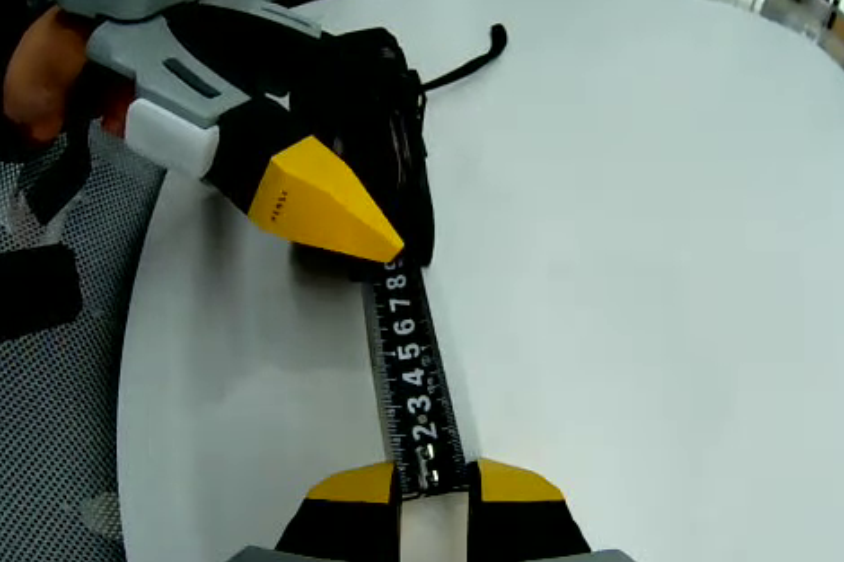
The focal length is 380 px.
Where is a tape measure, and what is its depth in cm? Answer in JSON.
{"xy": [417, 413], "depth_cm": 11.4}
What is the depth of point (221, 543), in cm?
10.9
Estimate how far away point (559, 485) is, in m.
0.116
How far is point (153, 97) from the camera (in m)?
0.084
